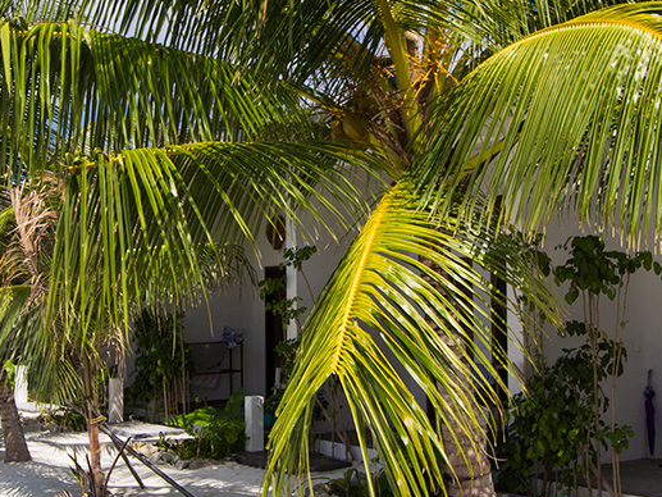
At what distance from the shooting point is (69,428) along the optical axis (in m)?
11.9

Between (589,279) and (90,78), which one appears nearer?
(90,78)

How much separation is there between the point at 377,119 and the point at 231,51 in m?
1.01

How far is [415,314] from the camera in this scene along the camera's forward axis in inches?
117

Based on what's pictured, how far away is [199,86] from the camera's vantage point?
4.43 meters

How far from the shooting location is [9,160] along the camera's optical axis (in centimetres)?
402

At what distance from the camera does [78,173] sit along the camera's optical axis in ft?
12.5

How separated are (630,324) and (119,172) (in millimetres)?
6188

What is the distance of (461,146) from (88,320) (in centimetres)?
194

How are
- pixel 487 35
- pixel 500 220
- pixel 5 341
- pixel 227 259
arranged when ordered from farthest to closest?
pixel 5 341 > pixel 227 259 > pixel 487 35 > pixel 500 220

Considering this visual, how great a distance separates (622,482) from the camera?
7.61 m

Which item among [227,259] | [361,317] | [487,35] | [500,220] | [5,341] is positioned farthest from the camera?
[5,341]

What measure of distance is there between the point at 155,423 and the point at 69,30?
9.12 m

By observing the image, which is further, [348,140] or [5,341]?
[5,341]

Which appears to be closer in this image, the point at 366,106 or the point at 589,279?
the point at 366,106

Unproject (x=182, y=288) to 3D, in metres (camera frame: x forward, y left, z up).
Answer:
(4.33, 0.76, -0.21)

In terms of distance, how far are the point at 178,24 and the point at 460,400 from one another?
2.85 meters

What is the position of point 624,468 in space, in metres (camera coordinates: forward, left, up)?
(8.23, -2.63, -1.99)

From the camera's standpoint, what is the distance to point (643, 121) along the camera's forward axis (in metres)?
3.15

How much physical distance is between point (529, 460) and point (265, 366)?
6212 mm

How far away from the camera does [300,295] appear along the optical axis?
9.81m

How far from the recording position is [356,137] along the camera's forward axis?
520 cm

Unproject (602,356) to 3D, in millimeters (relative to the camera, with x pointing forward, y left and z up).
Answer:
(7509, -2227, -898)
